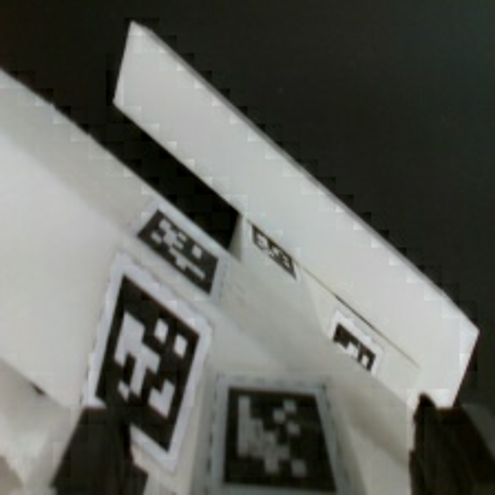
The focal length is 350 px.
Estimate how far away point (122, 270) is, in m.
0.084
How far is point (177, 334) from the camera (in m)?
0.086
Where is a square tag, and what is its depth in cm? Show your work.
Position in the image: (151, 352)
Edge pixels: (96, 350), (199, 377)
Size in pixels = √((199 − 96)² + (377 − 350)²) = 106 px
Real size ≈ 2.6 cm
Depth = focal length × real size / size in pixels = 350 × 2.6 / 106 = 8.6 cm
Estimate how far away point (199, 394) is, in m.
0.088
